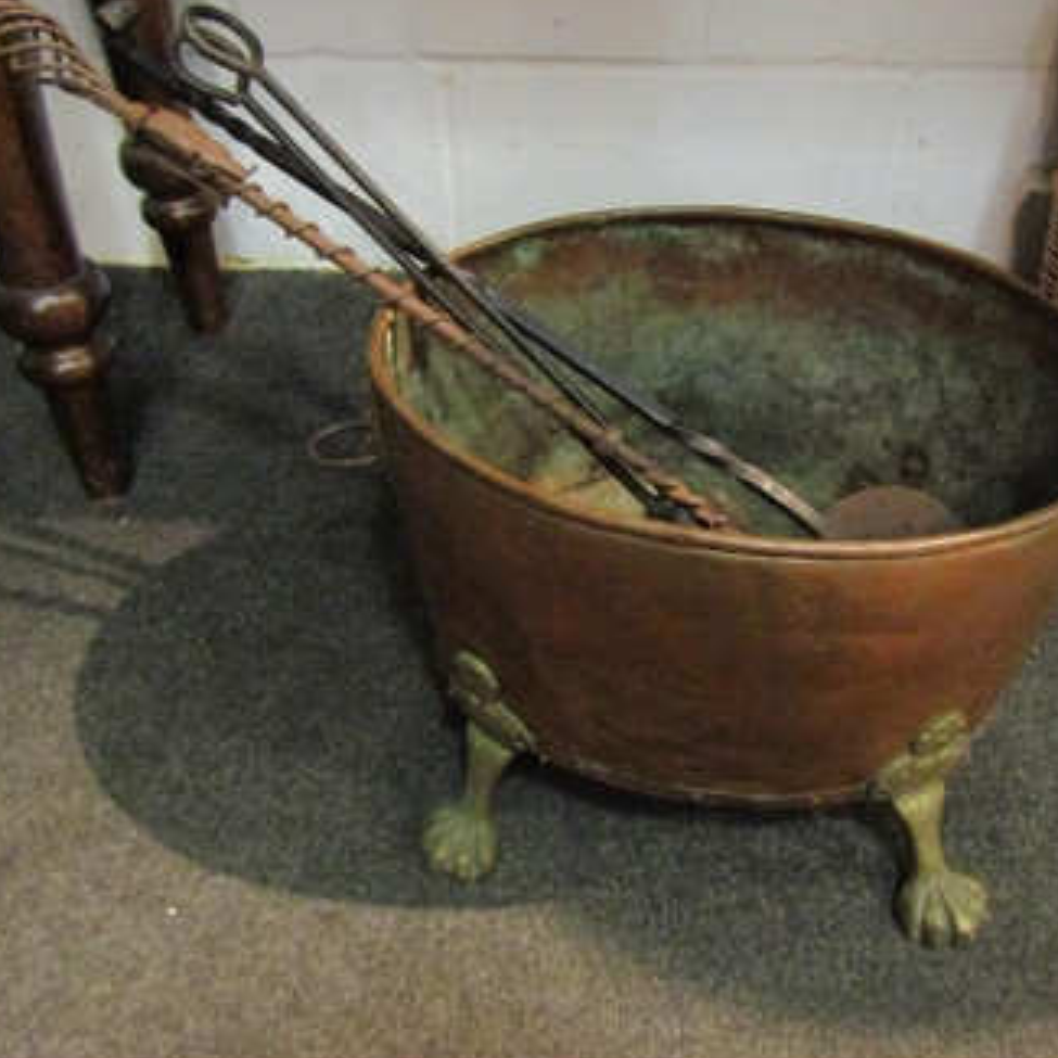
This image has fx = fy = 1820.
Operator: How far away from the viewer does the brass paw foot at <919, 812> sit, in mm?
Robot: approximately 973 mm
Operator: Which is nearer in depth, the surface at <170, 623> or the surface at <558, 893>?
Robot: the surface at <558, 893>
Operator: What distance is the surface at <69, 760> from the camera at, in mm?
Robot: approximately 1086 mm
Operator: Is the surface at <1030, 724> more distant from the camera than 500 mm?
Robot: yep
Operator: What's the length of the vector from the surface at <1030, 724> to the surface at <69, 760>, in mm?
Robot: approximately 584 mm
